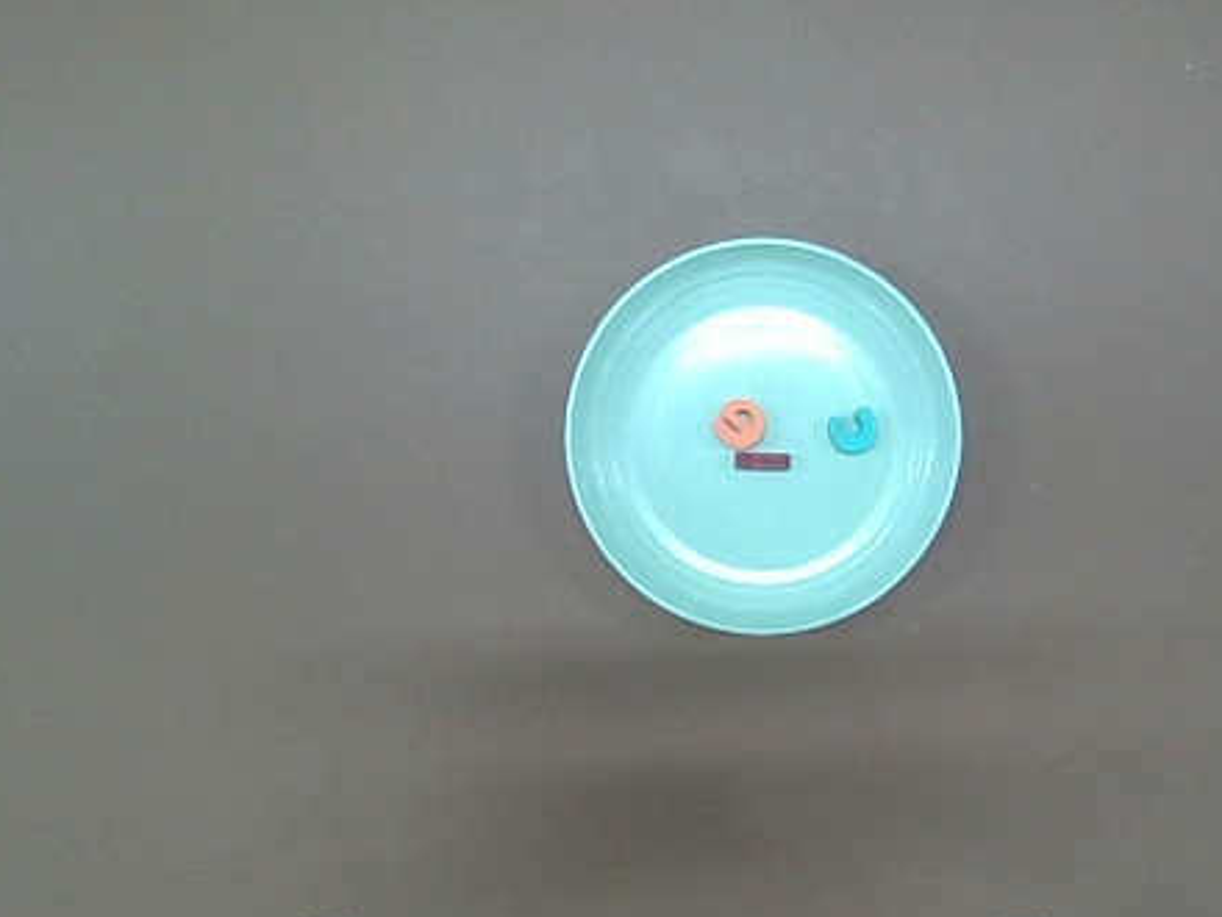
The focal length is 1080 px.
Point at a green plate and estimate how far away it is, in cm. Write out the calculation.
Location: (787, 326)
Edge pixels: (567, 436), (959, 436)
Apparent size = 959 - 567 = 392 px
True size ~ 19.6 cm
Distance = focal length * true size / apparent size = 1080 * 19.6 / 392 = 54.0 cm
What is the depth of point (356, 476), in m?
0.561
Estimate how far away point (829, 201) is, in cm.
54.7
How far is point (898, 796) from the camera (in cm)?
58.8
